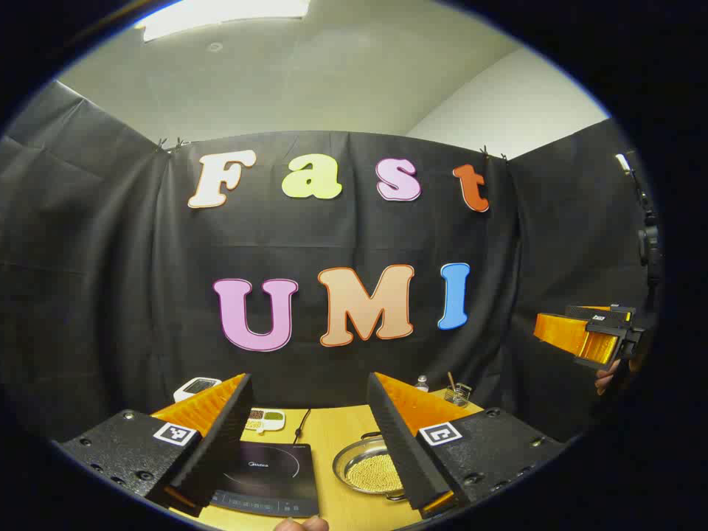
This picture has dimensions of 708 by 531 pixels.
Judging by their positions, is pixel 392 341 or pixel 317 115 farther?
pixel 317 115

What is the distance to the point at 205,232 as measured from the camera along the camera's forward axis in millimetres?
731

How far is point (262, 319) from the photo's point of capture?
2.429ft

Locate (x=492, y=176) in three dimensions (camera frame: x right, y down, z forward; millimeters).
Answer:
(700, -483, 937)

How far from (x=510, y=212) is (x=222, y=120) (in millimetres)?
2008

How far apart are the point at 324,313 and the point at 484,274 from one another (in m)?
0.70

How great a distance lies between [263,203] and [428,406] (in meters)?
0.85

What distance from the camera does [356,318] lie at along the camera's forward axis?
793mm

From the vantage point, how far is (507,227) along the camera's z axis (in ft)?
3.03

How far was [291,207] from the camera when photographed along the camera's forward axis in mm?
798

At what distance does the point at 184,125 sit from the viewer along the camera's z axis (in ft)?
3.94

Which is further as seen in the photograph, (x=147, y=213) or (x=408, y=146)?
(x=408, y=146)

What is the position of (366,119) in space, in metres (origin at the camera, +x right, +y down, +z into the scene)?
(0.153, -1.278, 1.513)

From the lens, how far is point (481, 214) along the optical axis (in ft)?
3.06

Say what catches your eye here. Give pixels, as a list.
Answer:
- induction cooktop (271, 472)

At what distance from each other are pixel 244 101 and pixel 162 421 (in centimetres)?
203.8

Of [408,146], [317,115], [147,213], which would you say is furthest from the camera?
[317,115]

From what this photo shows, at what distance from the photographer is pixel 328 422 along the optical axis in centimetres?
65.1
